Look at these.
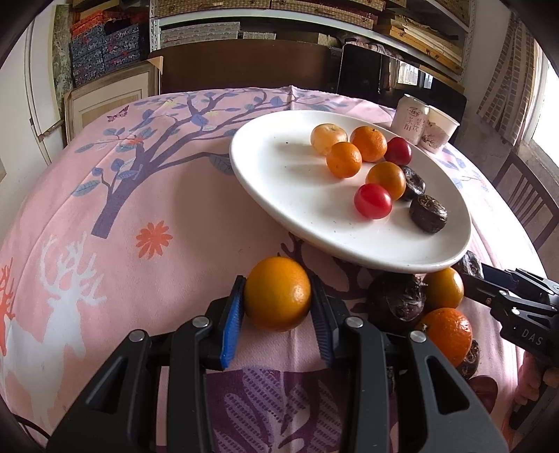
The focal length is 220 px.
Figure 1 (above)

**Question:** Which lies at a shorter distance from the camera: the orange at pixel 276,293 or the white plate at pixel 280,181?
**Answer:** orange

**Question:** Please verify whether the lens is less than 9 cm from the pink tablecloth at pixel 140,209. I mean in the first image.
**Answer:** no

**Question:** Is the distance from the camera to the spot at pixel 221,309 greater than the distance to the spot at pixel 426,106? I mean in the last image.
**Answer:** no

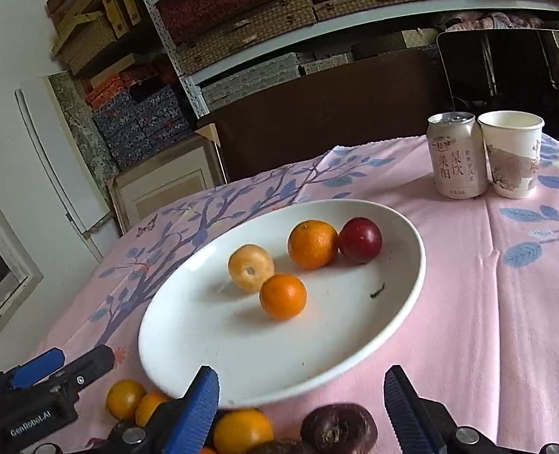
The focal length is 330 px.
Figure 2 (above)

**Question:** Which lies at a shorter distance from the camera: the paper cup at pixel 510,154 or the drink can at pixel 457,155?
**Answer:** paper cup

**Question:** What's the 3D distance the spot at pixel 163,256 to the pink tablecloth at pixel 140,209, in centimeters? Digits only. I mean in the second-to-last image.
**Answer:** 6.1

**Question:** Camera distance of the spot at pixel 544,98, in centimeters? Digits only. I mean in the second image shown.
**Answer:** 72.2

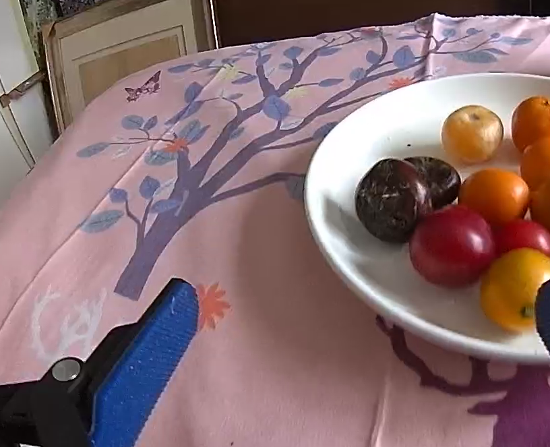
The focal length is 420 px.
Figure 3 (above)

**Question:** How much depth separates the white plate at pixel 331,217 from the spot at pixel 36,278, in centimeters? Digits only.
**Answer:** 6.1

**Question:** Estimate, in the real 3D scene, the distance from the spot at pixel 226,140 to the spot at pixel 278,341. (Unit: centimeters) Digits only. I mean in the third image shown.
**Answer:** 21.4

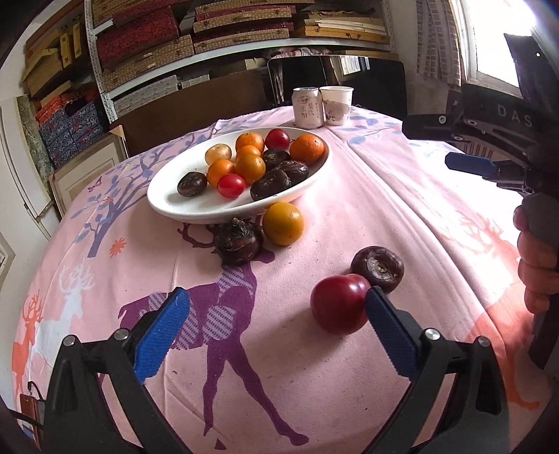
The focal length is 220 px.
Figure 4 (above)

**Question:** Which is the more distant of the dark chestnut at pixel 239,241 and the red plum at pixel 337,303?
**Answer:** dark chestnut

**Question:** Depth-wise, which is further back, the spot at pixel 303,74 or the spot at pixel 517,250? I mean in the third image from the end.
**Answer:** spot at pixel 303,74

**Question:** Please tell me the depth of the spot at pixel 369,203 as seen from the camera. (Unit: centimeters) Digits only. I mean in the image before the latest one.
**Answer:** 22.0

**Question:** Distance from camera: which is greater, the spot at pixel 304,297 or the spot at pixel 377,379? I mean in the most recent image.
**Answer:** spot at pixel 304,297

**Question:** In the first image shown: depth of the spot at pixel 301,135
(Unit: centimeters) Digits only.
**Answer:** 25.4

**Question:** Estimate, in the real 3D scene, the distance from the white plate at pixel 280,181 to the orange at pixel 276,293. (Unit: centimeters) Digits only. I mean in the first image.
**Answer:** 11.8

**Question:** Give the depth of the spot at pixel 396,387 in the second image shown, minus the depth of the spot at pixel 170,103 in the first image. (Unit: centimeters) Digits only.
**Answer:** -24.3

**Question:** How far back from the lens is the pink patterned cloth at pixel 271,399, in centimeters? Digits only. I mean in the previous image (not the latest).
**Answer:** 18.4

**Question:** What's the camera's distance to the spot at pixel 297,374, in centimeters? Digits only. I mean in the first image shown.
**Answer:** 9.9

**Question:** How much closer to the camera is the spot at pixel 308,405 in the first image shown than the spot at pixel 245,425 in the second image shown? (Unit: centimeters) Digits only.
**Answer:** 6.8

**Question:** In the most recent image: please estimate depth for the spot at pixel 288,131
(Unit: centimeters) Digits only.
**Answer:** 34.2

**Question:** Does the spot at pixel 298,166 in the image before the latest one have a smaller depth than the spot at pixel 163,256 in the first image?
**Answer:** no

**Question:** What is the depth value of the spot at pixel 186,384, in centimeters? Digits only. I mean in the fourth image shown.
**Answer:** 11.2

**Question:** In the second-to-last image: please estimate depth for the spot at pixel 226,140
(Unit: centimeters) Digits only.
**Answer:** 36.8

